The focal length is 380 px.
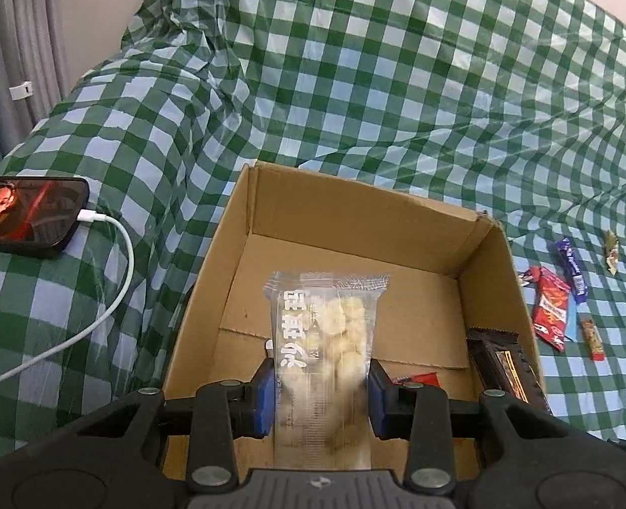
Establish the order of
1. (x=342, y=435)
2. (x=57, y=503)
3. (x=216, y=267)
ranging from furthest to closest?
(x=216, y=267), (x=342, y=435), (x=57, y=503)

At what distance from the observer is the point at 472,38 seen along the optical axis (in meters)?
0.521

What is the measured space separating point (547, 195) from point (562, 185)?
52mm

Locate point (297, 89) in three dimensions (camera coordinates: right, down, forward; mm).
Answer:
(-26, -278, 582)

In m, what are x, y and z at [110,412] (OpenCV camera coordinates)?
(-0.051, 0.039, 0.077)

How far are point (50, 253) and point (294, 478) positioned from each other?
0.258 m

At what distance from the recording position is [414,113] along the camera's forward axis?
0.593m

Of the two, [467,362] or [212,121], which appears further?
[212,121]

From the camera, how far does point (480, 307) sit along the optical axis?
37.9cm

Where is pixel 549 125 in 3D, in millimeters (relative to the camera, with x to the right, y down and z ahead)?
(436, -249, 563)

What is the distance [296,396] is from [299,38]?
1.871 feet

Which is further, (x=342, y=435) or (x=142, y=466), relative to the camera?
(x=342, y=435)

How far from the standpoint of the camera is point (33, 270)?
22.0 centimetres

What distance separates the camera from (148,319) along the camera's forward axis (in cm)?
35.9

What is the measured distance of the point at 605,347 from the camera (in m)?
0.439

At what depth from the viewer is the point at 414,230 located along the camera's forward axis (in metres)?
0.408

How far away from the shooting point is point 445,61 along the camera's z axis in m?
0.546

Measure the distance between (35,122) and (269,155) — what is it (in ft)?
1.669

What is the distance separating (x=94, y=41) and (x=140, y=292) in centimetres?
76.4

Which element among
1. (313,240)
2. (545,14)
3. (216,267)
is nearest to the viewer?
(216,267)

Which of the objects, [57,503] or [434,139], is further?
[434,139]

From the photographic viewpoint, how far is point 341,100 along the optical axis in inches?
23.26

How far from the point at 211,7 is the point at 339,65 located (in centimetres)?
23.9
